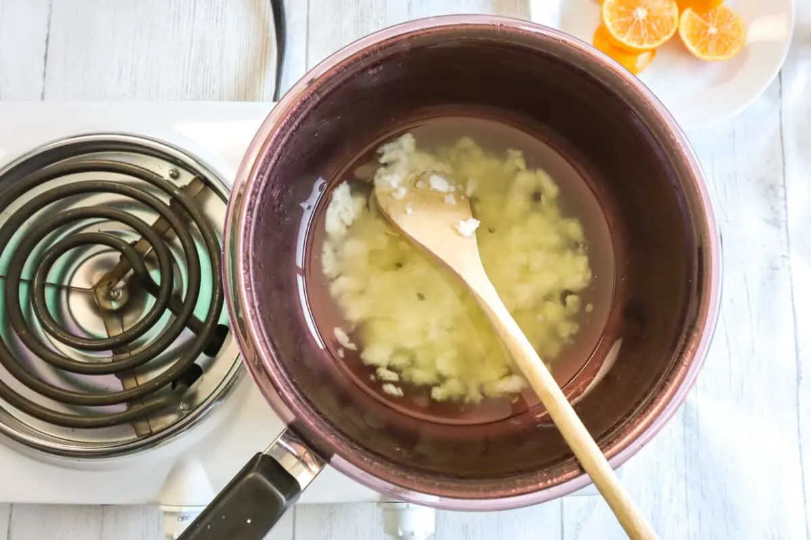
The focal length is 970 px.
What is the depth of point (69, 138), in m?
0.461
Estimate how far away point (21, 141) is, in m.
0.475
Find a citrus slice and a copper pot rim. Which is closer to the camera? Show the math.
Citrus slice: at (713, 32), depth ≈ 60.3 cm
Copper pot rim: at (349, 447), depth ≈ 38.7 cm
Depths: 38.7 < 60.3
Closer: copper pot rim
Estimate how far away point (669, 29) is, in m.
0.596
